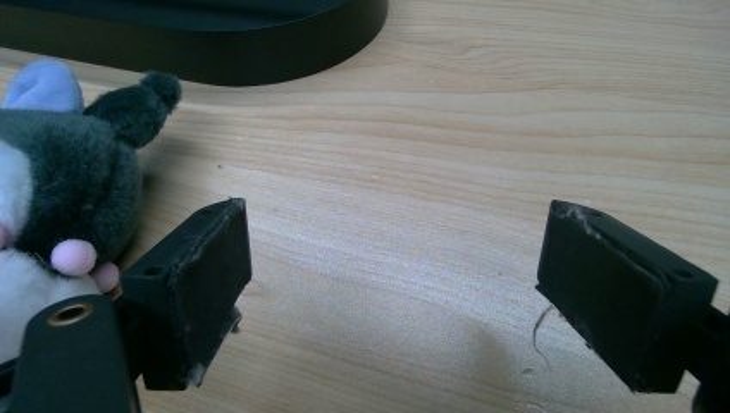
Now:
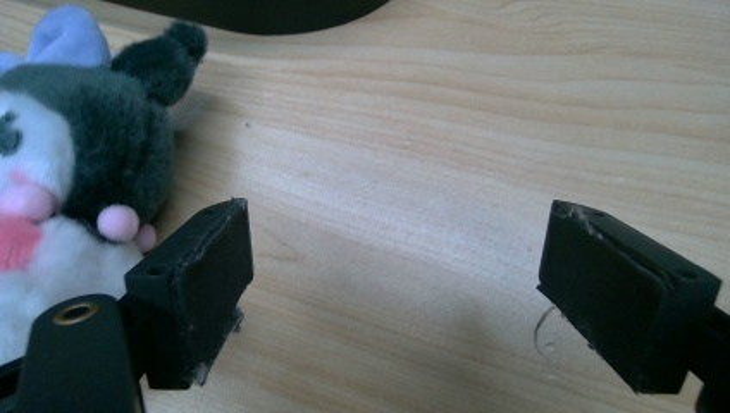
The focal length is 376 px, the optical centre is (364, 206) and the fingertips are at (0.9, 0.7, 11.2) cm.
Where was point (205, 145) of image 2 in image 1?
[177, 187]
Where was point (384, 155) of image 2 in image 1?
[352, 189]
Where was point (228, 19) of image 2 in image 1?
[205, 73]
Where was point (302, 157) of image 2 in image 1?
[271, 194]
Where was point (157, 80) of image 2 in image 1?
[127, 122]
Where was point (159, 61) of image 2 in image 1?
[129, 105]
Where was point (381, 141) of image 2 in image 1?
[349, 176]
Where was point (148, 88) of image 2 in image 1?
[117, 130]
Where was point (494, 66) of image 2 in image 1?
[457, 104]
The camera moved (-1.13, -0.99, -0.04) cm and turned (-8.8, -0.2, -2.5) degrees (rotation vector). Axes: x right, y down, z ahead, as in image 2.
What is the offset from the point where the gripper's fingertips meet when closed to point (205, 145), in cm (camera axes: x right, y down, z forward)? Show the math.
Match in image 1: (177, 187)
Lens distortion: small
Without the rotation = (177, 187) rotated by (8.8, 0.2, 2.5) degrees = (177, 120)
Disparity in x = 177 − 205 = -28 px
Pixels from centre = 177 − 364 = -187 px
Depth = (focal length × move right − pixels from centre × move ahead) ÷ disparity = (376 × (-1.13) − (-187) × (-0.04)) ÷ (-28) = (-424.88 − 7.48) ÷ (-28) = -432.36 ÷ (-28) = 15.4 cm
Right of the camera = (x − centre x) × depth ÷ focal length = (205 − 364) × 15.4 ÷ 376 = -6.5 cm
Down from the camera = (y − centre y) × depth ÷ focal length = (145 − 206) × 15.4 ÷ 376 = -2.5 cm
Offset = (right, down, depth) − fingertips = (-6.5, -2.5, 15.4) − (0.9, 0.7, 11.2) = (-7.4, -3.2, 4.2) cm
Between the fingers? no
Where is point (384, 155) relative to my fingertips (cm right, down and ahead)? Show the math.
Match in image 1: (352, 189)
Lens distortion: small
Without the rotation = (352, 189) rotated by (8.8, 0.2, 2.5) degrees = (355, 130)
Disparity in x = 355 − 384 = -29 px
Pixels from centre = 355 − 364 = -9 px
Depth = (focal length × move right − pixels from centre × move ahead) ÷ disparity = (376 × (-1.13) − (-9) × (-0.04)) ÷ (-29) = (-424.88 − 0.36) ÷ (-29) = -425.24 ÷ (-29) = 14.7 cm
Right of the camera = (x − centre x) × depth ÷ focal length = (384 − 364) × 14.7 ÷ 376 = 0.8 cm
Down from the camera = (y − centre y) × depth ÷ focal length = (155 − 206) × 14.7 ÷ 376 = -2.0 cm
Offset = (right, down, depth) − fingertips = (0.8, -2.0, 14.7) − (0.9, 0.7, 11.2) = (-0.1, -2.7, 3.5) cm
Between the fingers? no
